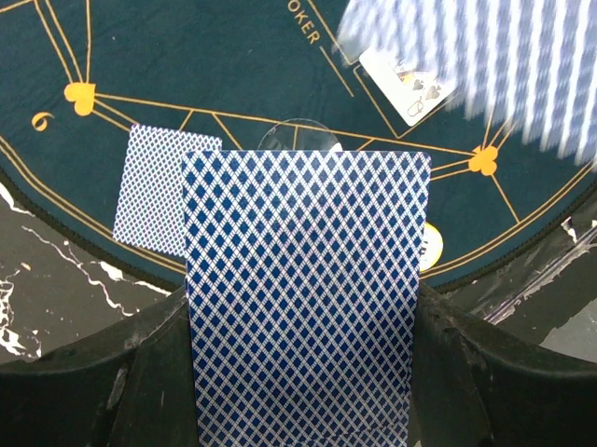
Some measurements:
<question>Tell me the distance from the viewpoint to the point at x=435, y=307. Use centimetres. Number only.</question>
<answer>10.3</answer>
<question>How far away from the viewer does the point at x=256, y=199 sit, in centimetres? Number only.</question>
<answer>10.0</answer>
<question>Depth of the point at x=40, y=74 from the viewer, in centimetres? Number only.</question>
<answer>27.4</answer>
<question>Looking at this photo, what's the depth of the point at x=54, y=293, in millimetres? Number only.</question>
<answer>323</answer>
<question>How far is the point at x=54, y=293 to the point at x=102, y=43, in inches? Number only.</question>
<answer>7.6</answer>
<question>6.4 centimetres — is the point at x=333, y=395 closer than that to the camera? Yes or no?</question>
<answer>no</answer>
